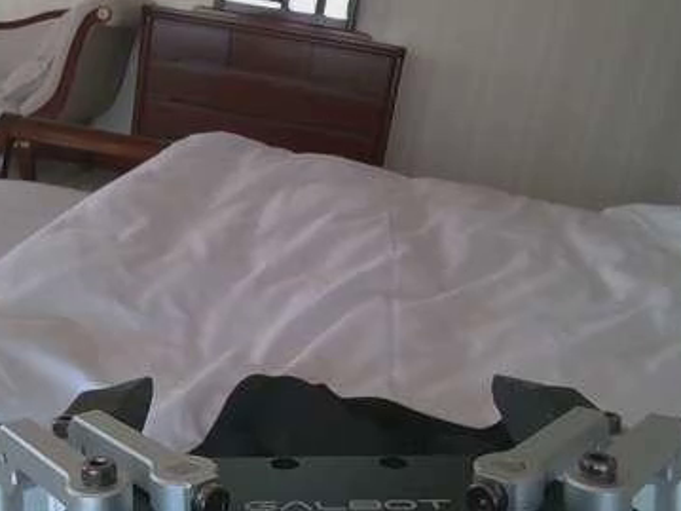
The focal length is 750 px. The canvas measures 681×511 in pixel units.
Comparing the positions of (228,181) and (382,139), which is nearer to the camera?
(228,181)

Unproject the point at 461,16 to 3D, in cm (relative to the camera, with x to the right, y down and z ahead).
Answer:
(57.1, -113.3, 353.9)

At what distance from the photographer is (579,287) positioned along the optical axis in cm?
116.8

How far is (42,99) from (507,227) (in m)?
2.254

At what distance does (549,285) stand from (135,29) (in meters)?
2.577

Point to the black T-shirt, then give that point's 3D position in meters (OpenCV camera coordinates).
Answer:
(321, 426), at (-0.014, 0.122, 0.544)

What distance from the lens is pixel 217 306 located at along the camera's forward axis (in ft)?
2.793

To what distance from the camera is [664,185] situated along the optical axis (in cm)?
377.0

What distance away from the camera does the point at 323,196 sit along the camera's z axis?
1.393 metres

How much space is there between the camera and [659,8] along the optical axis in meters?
3.522

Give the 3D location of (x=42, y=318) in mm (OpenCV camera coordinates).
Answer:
(-285, 60, 699)

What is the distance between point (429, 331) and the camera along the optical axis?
885 mm

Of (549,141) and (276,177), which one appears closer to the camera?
(276,177)

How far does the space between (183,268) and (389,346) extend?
0.899 ft

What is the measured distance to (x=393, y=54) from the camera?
314.6cm

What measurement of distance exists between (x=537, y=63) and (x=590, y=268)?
99.84 inches

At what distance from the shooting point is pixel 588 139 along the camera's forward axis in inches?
145.98

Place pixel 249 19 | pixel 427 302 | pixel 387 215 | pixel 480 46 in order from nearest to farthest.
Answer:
pixel 427 302 → pixel 387 215 → pixel 249 19 → pixel 480 46
